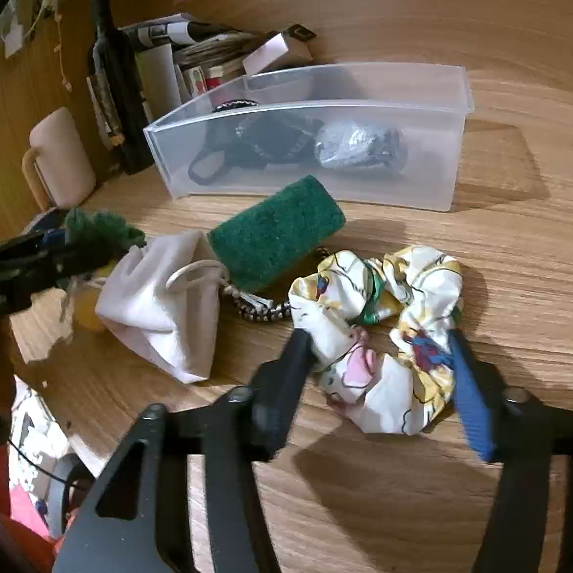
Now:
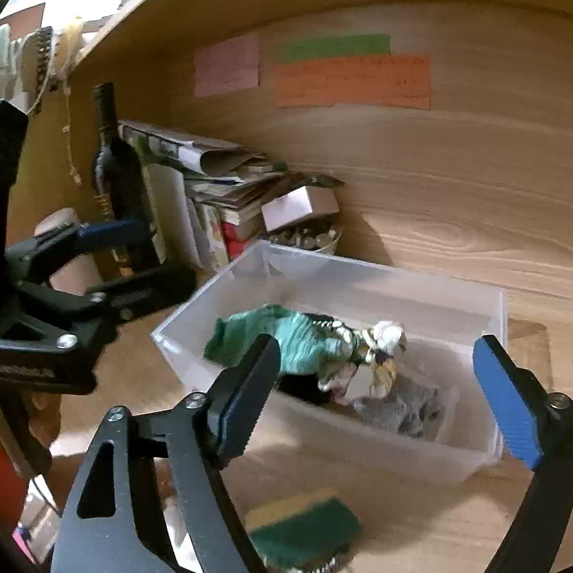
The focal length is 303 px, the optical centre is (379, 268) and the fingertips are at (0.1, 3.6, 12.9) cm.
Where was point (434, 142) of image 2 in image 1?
out of view
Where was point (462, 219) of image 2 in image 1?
[424, 48]
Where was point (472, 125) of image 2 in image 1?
out of view
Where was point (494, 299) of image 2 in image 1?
[456, 79]
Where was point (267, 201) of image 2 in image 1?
[247, 55]
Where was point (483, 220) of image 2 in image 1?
[442, 46]
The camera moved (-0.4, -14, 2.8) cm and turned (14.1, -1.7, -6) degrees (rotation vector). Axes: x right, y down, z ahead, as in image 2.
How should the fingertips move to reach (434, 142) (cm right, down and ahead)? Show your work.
Match in image 1: out of view, so can't triangulate
Depth ≈ 31.6 cm
Right of the camera ≈ 6.2 cm
Down from the camera ≈ -14.2 cm
Offset = (right, down, depth) - fingertips = (6.2, -14.2, 31.6) - (0.1, 3.6, 12.9) = (6.1, -17.8, 18.7) cm
If I closed now, would that point be between the fingertips? no
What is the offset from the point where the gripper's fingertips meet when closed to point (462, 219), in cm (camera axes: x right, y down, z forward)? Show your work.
Match in image 1: (424, 48)
Lens distortion: too large to triangulate
Depth ≈ 35.2 cm
Right of the camera ≈ 10.1 cm
Down from the camera ≈ -5.9 cm
Offset = (right, down, depth) - fingertips = (10.1, -5.9, 35.2) - (0.1, 3.6, 12.9) = (10.0, -9.5, 22.3) cm
If I closed now, would that point be between the fingertips? no
